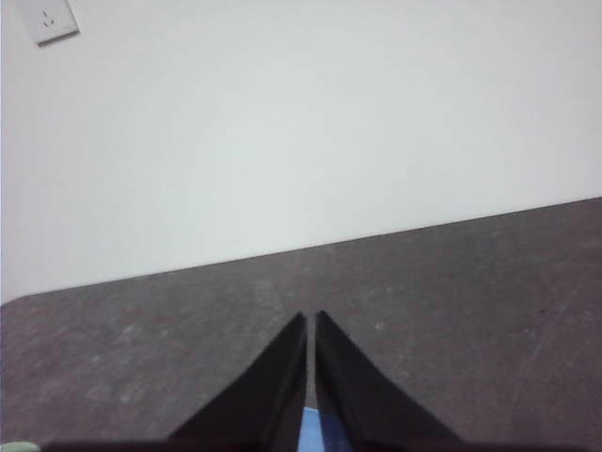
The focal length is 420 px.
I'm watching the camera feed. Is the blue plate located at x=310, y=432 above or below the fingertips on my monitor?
In the picture, the blue plate located at x=310, y=432 is below the fingertips.
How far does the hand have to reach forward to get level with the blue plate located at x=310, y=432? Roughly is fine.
Still 19 centimetres.
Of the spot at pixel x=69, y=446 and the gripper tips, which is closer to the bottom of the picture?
The spot at pixel x=69, y=446 is closer to the bottom edge than the gripper tips.
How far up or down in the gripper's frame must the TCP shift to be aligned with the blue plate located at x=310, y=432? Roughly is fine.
It's 25 centimetres down.
